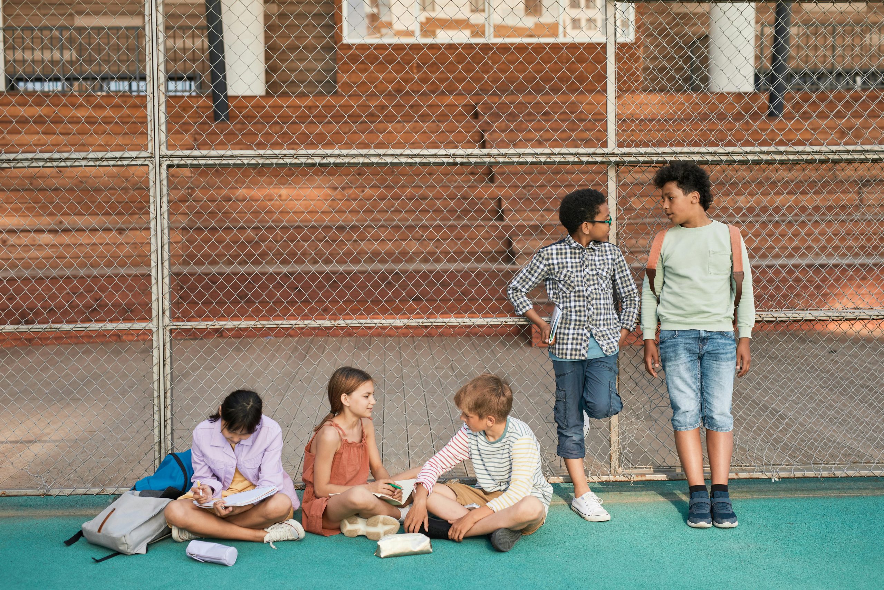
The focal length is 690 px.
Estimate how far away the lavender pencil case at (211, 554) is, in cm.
275.2
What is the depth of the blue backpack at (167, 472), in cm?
306.6
